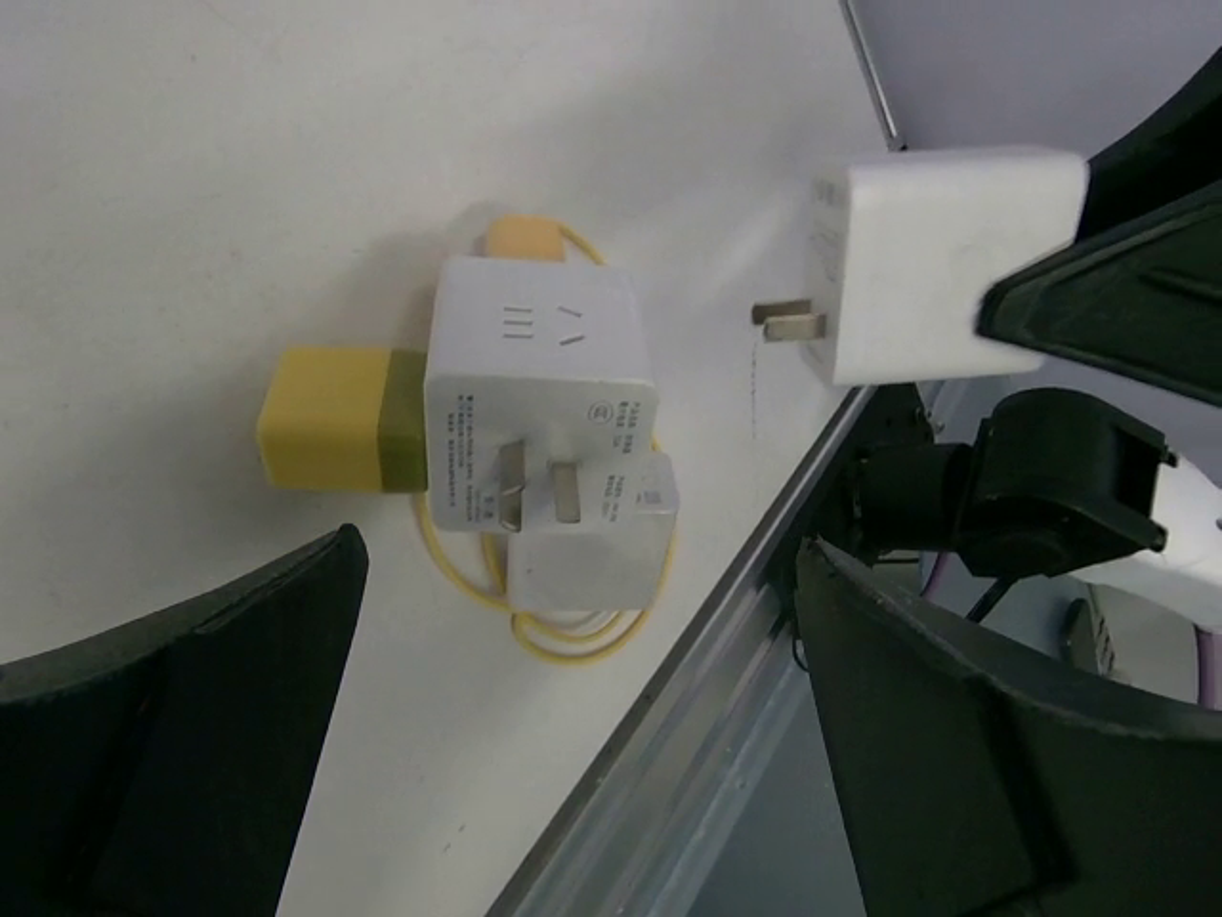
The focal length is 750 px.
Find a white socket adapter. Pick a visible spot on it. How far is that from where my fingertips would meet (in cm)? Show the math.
Where the fingertips would meet: pixel (578, 552), depth: about 14.9 cm
White socket adapter: pixel (919, 230), depth: about 17.0 cm
Forward = object depth - fingertip depth = 17.0 - 14.9 = 2.1 cm
Right of the fingertips: about 7.7 cm
Down from the fingertips: about -7.1 cm
Straight-line distance = sqrt(forward^2 + right^2 + down^2) = sqrt(2.1^2 + 7.7^2 + (-7.1)^2) = 10.7 cm
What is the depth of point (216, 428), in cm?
22.0
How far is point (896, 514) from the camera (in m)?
0.416
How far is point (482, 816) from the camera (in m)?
0.277
